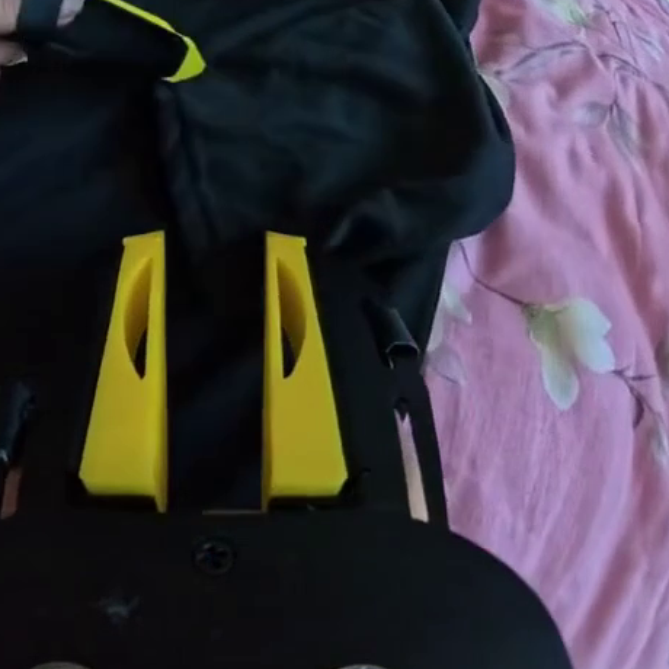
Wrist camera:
As seen in the photo, which lies farther from the camera: the spot at 546,246 or the spot at 501,423? Reply in plain English.
=> Of the two, the spot at 546,246 and the spot at 501,423, the farther is the spot at 546,246.
How far into the scene is the spot at 474,295, counting from the camera in centimeters? Roughly is fine. Reply in plain English.
=> In this image, the depth of the spot at 474,295 is roughly 23 cm.
Would the spot at 502,317 be more than 10 cm from the camera in this shot? Answer yes or no.
=> yes
